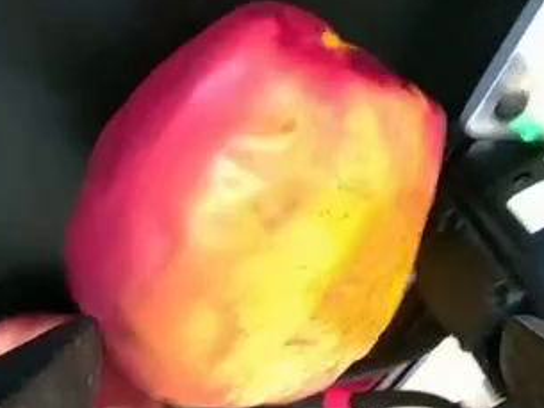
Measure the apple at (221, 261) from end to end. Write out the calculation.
Real size ≈ 8.2 cm
Endpoints: (136, 379), (370, 55)
Apparent size = √((370 - 136)² + (379 - 55)²) = 400 px
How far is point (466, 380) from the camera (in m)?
0.345
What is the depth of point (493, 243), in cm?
15.7
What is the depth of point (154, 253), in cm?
11.1
